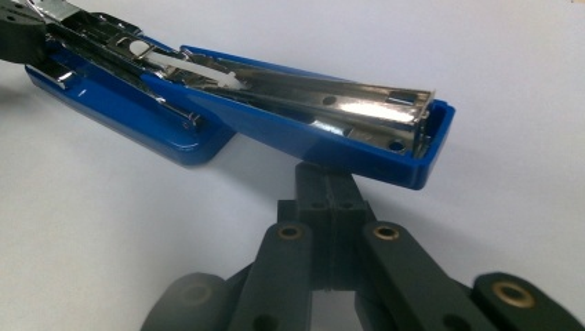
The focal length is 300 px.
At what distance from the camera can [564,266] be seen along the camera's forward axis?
102 millimetres

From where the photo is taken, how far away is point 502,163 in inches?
5.00

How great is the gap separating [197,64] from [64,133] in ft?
0.272

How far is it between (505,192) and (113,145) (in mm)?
172

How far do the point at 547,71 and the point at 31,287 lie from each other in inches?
9.92

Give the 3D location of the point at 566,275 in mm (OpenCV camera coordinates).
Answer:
(93, 37, 101)

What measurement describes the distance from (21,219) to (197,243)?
0.075 m

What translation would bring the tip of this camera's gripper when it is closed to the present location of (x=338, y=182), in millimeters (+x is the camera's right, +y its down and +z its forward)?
(4, -2, -29)

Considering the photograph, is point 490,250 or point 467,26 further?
point 467,26

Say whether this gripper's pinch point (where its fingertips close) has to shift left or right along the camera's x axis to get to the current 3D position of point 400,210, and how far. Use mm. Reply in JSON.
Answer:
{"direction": "right", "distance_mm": 33}

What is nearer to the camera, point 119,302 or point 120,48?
point 119,302

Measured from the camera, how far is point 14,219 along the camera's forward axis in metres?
0.121

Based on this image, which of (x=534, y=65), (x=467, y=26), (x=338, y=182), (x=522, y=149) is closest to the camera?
(x=338, y=182)

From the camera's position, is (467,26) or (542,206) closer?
(542,206)

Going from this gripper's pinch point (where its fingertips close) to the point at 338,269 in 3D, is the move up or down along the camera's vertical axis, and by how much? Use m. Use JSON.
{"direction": "down", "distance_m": 0.020}

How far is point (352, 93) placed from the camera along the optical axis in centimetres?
8.2

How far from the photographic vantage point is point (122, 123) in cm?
13.7

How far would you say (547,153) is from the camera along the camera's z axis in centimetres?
12.9

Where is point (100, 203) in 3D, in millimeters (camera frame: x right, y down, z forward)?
(-80, 16, 123)

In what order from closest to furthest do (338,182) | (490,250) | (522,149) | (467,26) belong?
(338,182) < (490,250) < (522,149) < (467,26)

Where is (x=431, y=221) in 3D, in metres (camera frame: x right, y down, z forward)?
(0.053, 0.021, 0.114)

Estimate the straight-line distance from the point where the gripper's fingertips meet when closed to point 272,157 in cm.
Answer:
2.8

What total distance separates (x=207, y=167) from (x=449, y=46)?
153 millimetres

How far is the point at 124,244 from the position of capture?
4.45 inches

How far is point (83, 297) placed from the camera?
0.338ft

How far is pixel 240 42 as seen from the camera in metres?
0.184

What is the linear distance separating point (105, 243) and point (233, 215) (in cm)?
4.9
